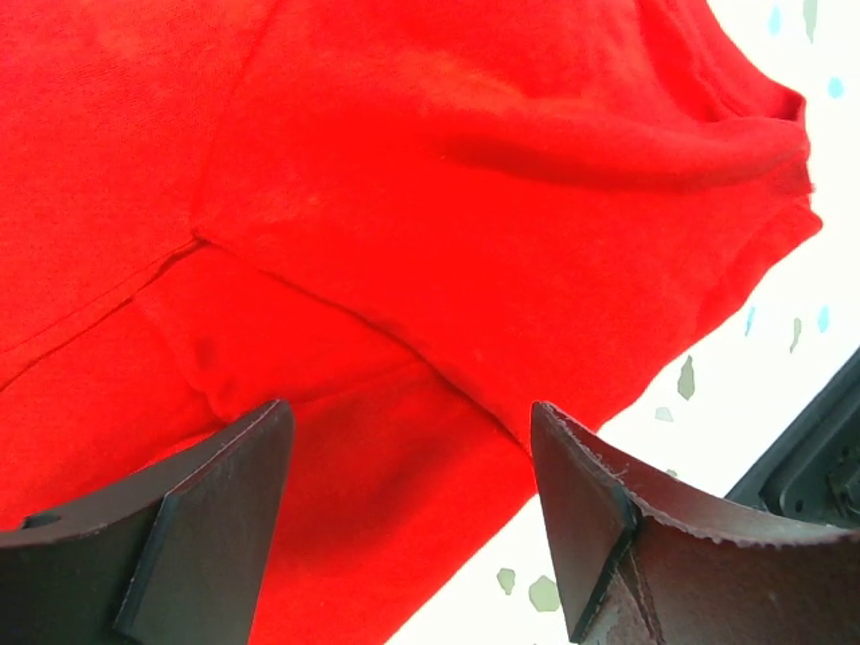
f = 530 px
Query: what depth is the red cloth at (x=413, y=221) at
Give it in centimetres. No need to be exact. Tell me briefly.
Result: Maybe 17 centimeters.
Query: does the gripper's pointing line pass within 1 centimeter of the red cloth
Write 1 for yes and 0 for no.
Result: 0
